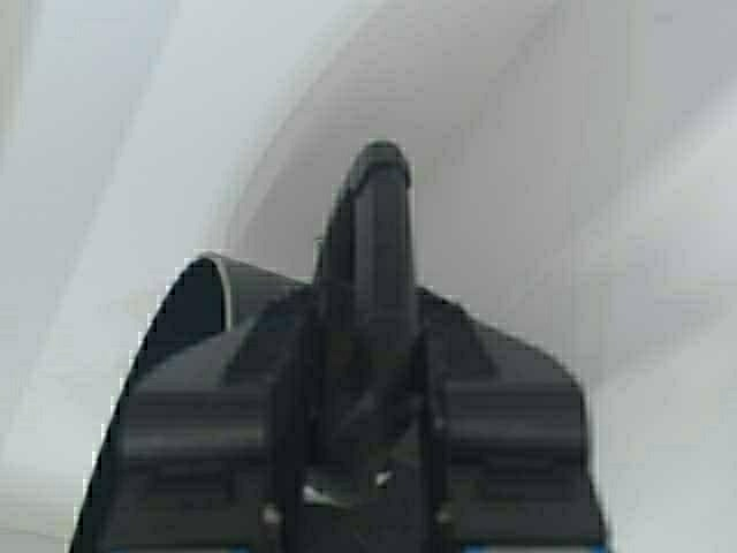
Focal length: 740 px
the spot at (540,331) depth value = 15.2 in
